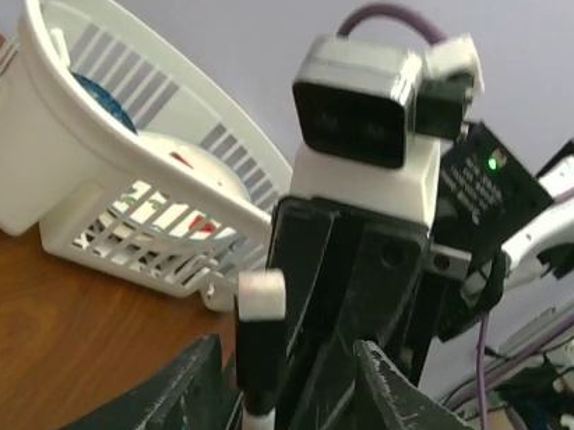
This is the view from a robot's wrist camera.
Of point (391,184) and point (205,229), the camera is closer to point (391,184).
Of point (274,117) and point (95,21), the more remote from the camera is point (274,117).
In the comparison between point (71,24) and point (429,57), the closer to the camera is point (429,57).
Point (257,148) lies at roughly 79.6 cm from the camera.
